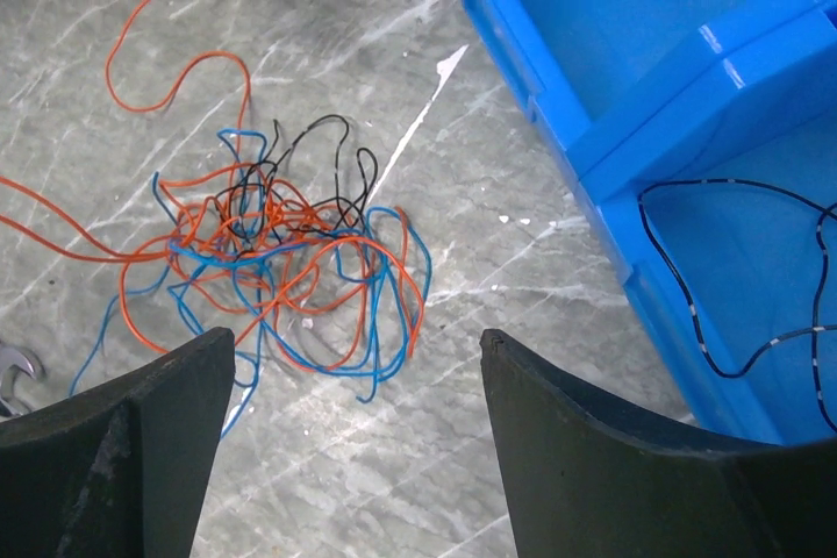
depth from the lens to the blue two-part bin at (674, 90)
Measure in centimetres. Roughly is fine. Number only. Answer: 15
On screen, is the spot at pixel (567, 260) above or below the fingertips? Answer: above
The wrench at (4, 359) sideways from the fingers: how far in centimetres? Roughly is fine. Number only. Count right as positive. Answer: -25
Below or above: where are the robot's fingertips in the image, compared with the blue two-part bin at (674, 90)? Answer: below
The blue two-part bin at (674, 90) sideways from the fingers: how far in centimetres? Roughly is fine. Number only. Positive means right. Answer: 10
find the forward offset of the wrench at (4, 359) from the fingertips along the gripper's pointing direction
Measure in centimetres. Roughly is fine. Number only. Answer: 10
